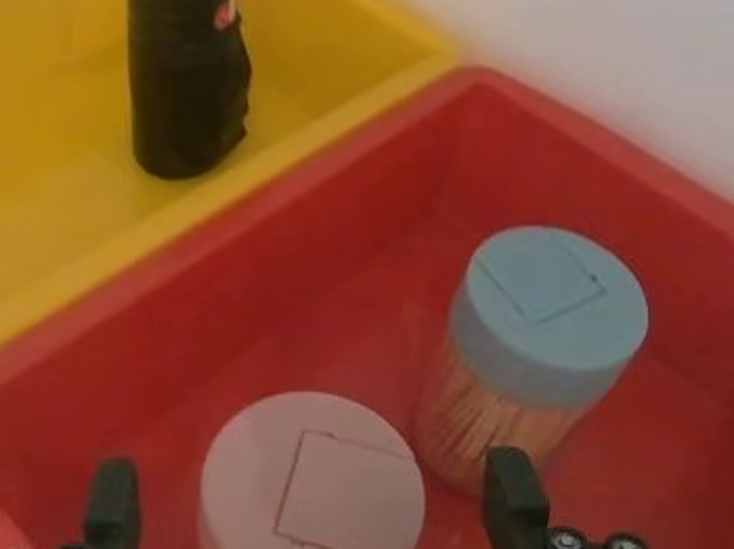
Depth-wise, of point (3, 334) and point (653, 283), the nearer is point (3, 334).
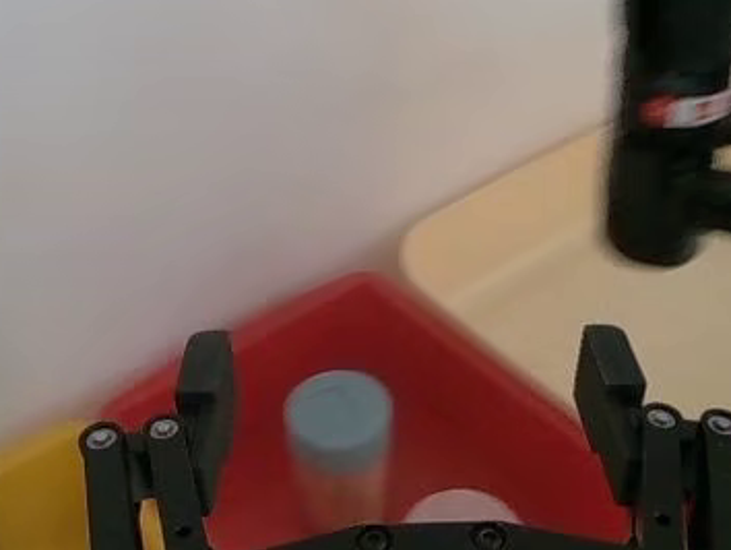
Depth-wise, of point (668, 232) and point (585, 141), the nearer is point (668, 232).
